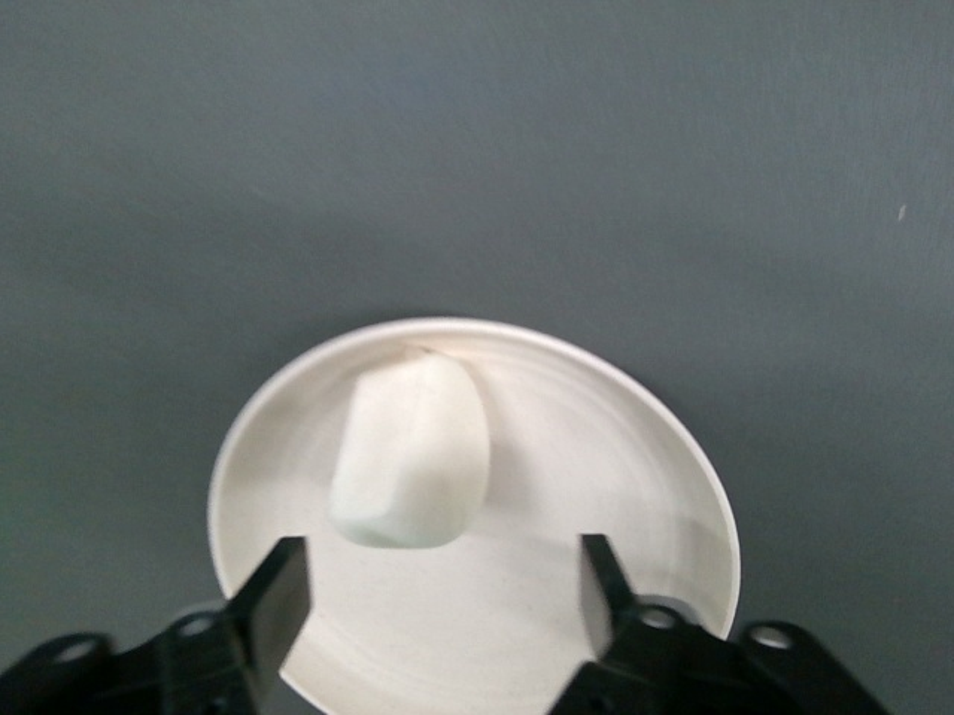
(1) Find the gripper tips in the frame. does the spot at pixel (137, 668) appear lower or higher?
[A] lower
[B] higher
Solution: [A] lower
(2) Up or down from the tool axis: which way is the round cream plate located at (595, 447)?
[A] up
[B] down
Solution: [A] up
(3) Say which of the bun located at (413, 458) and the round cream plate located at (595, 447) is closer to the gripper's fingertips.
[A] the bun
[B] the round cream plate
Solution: [A] the bun
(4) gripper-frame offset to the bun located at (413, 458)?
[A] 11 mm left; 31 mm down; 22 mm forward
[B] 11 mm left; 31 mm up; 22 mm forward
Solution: [B] 11 mm left; 31 mm up; 22 mm forward
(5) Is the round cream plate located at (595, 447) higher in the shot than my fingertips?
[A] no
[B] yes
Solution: [B] yes
